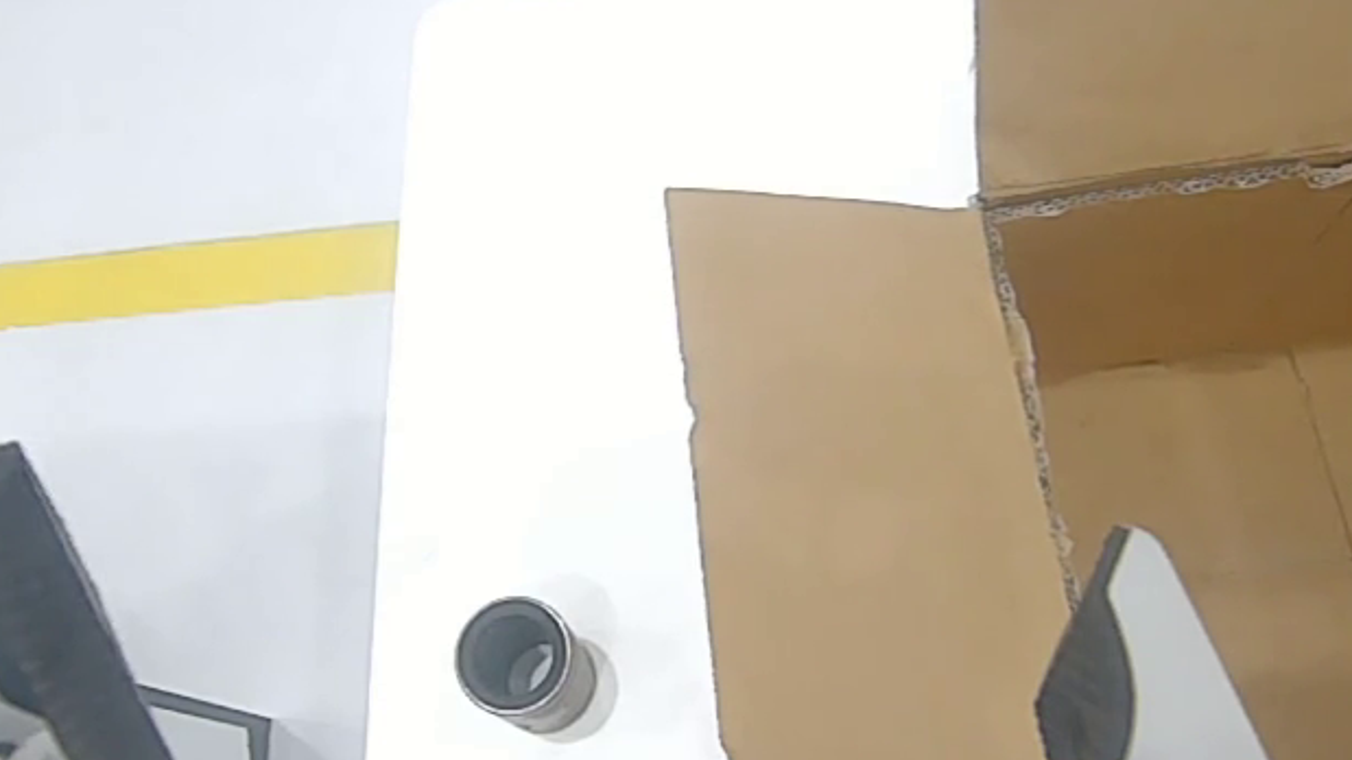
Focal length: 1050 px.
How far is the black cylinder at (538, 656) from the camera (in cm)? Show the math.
Real span ≈ 4.9 cm
Edge pixels: (484, 710), (568, 627)
Span in the image = sqrt((568 - 484)^2 + (710 - 627)^2) = 118 px
Depth = focal length * real span / span in the image = 1050 * 4.9 / 118 = 43.6 cm
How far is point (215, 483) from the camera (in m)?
1.243
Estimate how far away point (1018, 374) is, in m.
0.358
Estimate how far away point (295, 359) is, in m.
1.284
